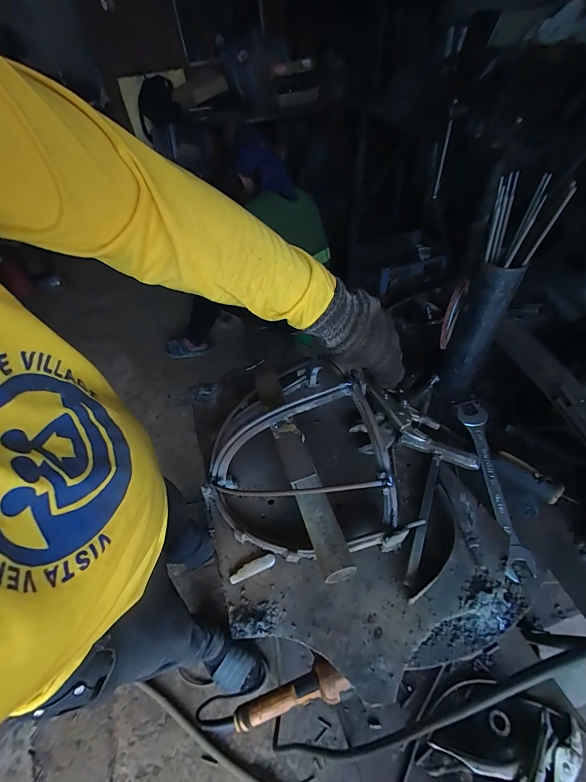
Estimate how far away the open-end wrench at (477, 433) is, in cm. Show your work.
Edge pixels: (465, 402), (519, 581)
Real size parallel to the image plane ~ 22.6 cm
Size in the image = sqrt((519 - 465)**2 + (581 - 402)**2) = 187 px
Focal length ~ 350 px
Depth = focal length * real size / size in the image = 350 * 22.6 / 187 = 42.3 cm
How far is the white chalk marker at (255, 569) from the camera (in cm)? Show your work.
Edge pixels: (229, 579), (275, 557)
Real size parallel to the image plane ~ 5.3 cm
Size in the image = sqrt((275 - 229)**2 + (579 - 557)**2) = 51 px
Depth = focal length * real size / size in the image = 350 * 5.3 / 51 = 36.4 cm
